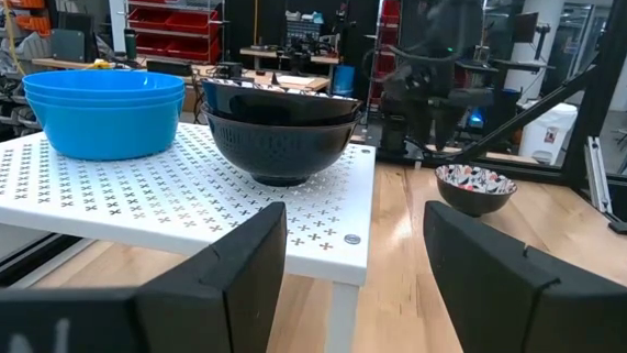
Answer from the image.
the blue mini bowl @ (67, 101) vertical misalignment, end effector frame (m)	up 0.008
the blue mini bowl @ (67, 101) left-right relation to gripper	left
the blue mini bowl @ (67, 101) distance to camera (m)	0.252
